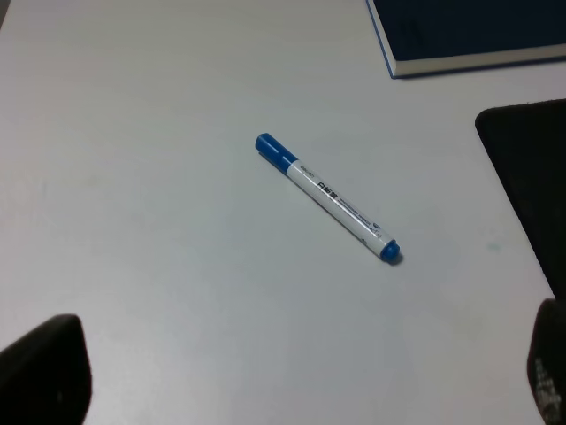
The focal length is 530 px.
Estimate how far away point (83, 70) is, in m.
0.462
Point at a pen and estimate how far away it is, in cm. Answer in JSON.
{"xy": [329, 199], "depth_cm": 38.3}
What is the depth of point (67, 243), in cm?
37.5
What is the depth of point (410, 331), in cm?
34.7
